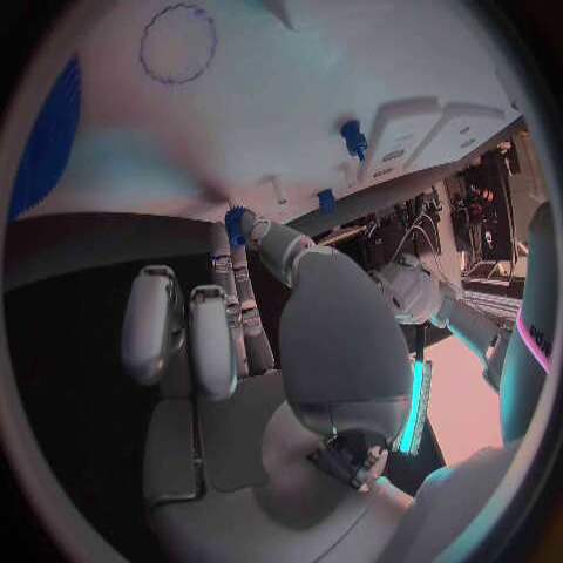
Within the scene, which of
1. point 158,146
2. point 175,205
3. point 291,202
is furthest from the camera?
point 291,202

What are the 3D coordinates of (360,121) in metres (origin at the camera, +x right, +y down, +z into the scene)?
(0.054, -0.084, 0.075)

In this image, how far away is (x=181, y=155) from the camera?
0.062m

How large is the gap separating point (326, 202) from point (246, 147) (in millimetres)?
127

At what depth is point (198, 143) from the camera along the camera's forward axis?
0.061 metres

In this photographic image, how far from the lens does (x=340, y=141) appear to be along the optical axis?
9.3cm

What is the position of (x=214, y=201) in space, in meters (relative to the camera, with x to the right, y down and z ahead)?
(-0.053, -0.053, 0.120)

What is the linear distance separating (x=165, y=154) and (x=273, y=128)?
0.185ft

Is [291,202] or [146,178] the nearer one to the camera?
[146,178]

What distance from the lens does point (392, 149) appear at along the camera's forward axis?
0.098 metres

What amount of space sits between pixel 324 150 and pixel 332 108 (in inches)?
1.52

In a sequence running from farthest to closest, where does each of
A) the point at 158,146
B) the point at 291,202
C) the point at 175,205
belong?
the point at 291,202, the point at 175,205, the point at 158,146

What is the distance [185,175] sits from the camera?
0.253 ft

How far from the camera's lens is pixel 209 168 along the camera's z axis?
3.20 inches

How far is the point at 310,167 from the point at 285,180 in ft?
0.077

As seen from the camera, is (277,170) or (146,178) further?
(277,170)

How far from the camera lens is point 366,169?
0.131 m

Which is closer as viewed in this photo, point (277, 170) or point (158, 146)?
point (158, 146)

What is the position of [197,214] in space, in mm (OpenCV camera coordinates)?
(-71, -48, 126)

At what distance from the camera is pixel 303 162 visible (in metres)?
0.110

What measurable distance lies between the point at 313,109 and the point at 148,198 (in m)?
0.106

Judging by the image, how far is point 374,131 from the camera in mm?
81

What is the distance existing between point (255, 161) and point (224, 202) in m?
0.049
